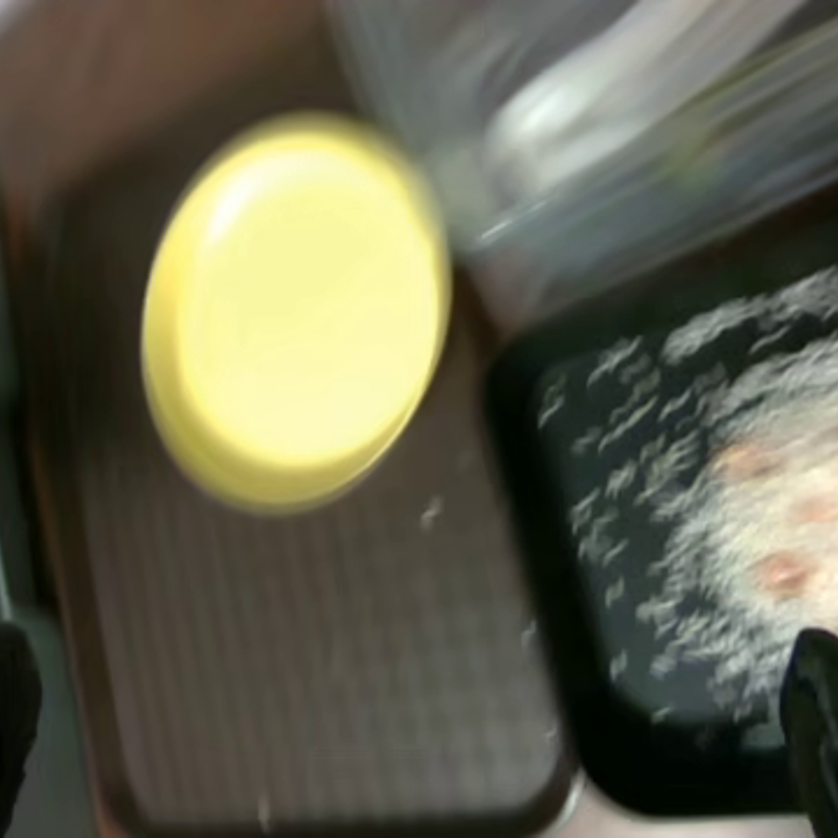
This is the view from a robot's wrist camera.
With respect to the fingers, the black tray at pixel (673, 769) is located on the right.
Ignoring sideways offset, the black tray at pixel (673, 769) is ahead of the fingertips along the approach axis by 13.8cm.
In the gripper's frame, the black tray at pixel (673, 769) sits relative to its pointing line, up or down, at 17.6cm down.
